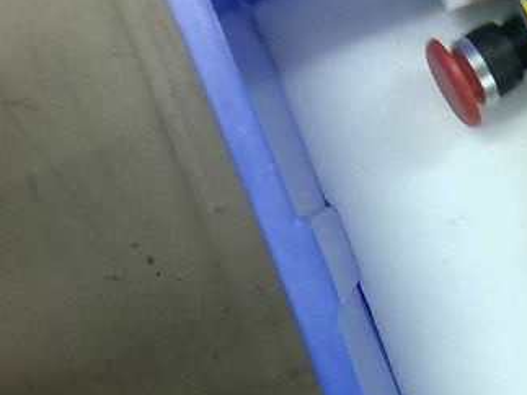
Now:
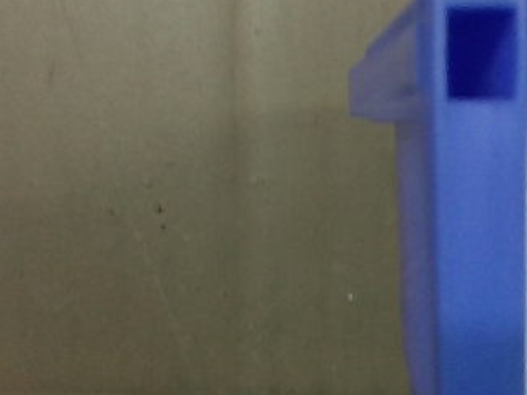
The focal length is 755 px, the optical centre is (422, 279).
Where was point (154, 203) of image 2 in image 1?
[144, 257]
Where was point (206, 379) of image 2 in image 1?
[235, 384]
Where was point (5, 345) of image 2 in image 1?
out of view
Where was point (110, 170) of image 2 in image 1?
[101, 245]
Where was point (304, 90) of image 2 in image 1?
hidden
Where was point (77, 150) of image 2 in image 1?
[72, 239]
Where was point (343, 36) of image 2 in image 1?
hidden
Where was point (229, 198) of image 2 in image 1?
[199, 231]
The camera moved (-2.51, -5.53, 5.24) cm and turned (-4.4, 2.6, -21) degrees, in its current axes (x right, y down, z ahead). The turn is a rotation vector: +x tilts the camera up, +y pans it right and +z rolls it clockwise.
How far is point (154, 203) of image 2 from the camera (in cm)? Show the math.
In image 1: (144, 257)
Lens distortion: small
Without the rotation = (144, 257) rotated by (4.4, -2.6, 21) degrees = (140, 92)
Parallax in y = 92 - 203 = -111 px
Pixels from centre = 92 - 279 = -187 px
Depth = (focal length * move down - pixels from centre * move ahead) / parallax = (755 * (-5.53) - (-187) * 5.24) / (-111) = (-4175.15 - (-979.88)) / (-111) = -3195.27 / (-111) = 28.8 cm
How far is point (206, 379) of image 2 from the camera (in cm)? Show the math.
In image 1: (235, 384)
Lens distortion: small
Without the rotation = (235, 384) rotated by (4.4, -2.6, 21) degrees = (185, 247)
Parallax in y = 247 - 379 = -132 px
Pixels from centre = 247 - 279 = -32 px
Depth = (focal length * move down - pixels from centre * move ahead) / parallax = (755 * (-5.53) - (-32) * 5.24) / (-132) = (-4175.15 - (-167.68)) / (-132) = -4007.47 / (-132) = 30.4 cm
